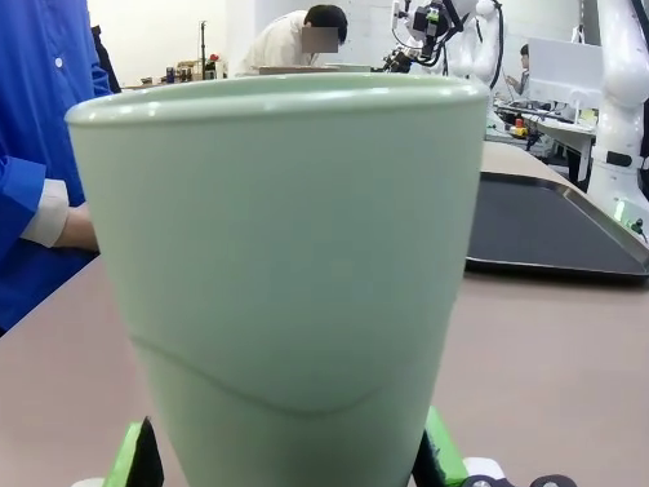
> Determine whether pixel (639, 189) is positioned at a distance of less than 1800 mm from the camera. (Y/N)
Y
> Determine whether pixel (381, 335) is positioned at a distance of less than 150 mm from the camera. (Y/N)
Y
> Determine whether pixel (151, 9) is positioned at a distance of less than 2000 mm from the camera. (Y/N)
N
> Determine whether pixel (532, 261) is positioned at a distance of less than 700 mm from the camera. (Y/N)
Y
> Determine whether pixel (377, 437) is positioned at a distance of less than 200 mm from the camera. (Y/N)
Y
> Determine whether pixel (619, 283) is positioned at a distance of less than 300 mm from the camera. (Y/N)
N
